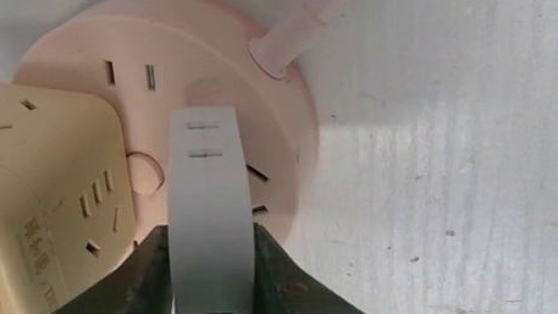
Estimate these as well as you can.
### To centre the round pink socket seen at (x=183, y=76) by extending the frame, which side should I extend, left or right? Return JSON.
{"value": "left"}

### If the round pink socket seen at (x=183, y=76) must leave the photo by the nearest side, which way does it travel, left or right? Return JSON.
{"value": "left"}

